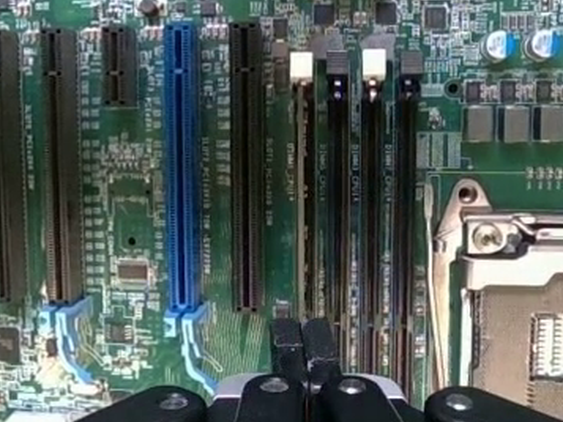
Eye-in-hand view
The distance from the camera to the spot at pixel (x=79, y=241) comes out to 20.5 centimeters.
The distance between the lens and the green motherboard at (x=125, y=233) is 20.6 centimeters.
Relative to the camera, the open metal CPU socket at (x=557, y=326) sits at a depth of 19.6 centimeters.
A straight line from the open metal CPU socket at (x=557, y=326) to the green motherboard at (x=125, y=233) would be 13.9 centimeters long.
